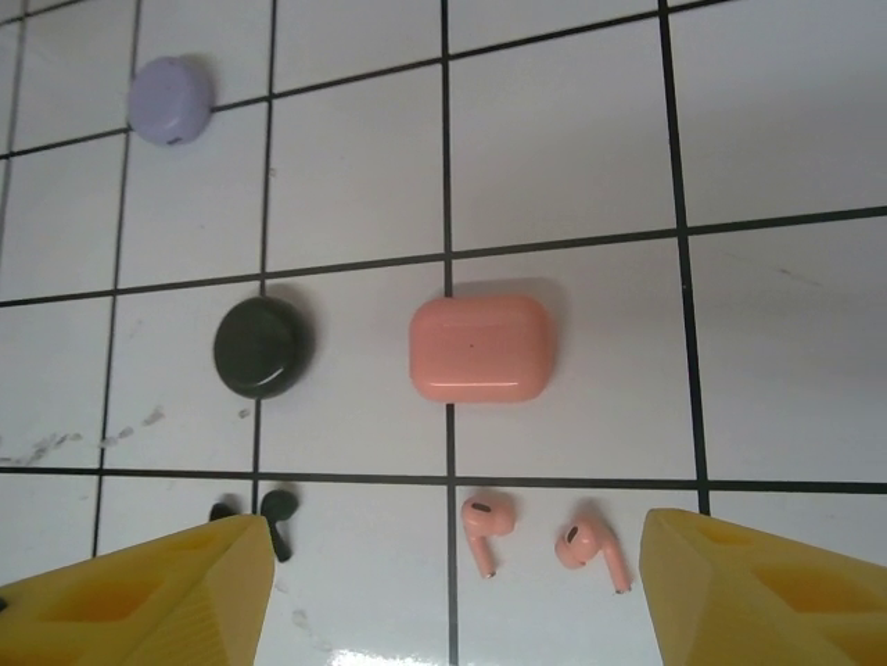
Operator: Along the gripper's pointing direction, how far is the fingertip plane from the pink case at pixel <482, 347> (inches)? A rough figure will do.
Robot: 5 in
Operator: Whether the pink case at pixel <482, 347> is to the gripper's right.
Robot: Yes
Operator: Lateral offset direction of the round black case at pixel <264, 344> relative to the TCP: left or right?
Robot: Left
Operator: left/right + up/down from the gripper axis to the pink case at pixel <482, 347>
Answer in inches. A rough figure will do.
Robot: Right: 1 in, down: 1 in
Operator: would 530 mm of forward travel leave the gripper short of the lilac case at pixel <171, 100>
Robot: No
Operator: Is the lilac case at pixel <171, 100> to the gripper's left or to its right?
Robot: Left
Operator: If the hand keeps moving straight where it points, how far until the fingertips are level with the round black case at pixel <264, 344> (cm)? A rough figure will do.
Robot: 16 cm
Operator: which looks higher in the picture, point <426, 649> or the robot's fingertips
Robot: The robot's fingertips
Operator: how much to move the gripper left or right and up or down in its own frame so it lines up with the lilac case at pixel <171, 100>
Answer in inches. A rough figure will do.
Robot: Left: 6 in, up: 2 in
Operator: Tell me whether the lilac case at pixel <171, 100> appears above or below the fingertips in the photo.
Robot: Above
